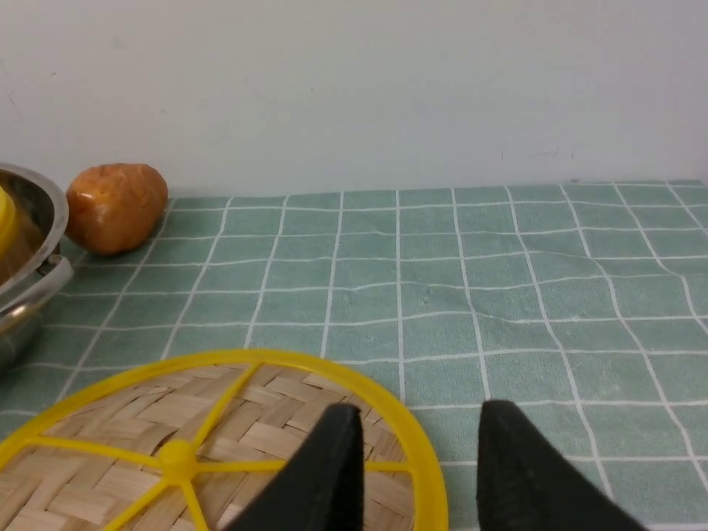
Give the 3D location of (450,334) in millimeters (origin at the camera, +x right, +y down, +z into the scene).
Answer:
(59, 42, 404)

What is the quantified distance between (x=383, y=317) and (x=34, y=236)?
0.220 metres

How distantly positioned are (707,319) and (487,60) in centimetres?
25.3

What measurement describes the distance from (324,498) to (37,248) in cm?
38.4

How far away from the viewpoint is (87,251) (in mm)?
507

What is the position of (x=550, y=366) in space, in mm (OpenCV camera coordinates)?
(112, 57, 373)

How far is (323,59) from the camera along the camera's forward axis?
20.64 inches

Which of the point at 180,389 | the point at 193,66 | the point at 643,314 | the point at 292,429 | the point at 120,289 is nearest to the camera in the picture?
the point at 292,429

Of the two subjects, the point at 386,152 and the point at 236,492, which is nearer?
the point at 236,492

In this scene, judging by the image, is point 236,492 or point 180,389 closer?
point 236,492

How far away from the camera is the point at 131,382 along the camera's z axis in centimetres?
36.9

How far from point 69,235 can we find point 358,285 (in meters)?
0.214

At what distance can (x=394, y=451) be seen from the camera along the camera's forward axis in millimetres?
310

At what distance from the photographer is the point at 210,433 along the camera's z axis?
1.026ft

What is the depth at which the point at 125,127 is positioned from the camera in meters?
0.566

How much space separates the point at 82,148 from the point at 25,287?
24.9 cm

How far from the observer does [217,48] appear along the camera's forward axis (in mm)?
524

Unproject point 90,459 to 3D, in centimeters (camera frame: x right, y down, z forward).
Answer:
(-11.8, 8.7, 30.8)

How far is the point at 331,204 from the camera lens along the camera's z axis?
0.567 m

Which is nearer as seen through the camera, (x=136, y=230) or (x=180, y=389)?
(x=180, y=389)

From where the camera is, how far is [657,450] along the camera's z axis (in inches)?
12.48

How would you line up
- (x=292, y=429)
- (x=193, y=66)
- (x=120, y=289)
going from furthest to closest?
1. (x=193, y=66)
2. (x=120, y=289)
3. (x=292, y=429)

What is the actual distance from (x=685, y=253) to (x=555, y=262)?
0.313 feet
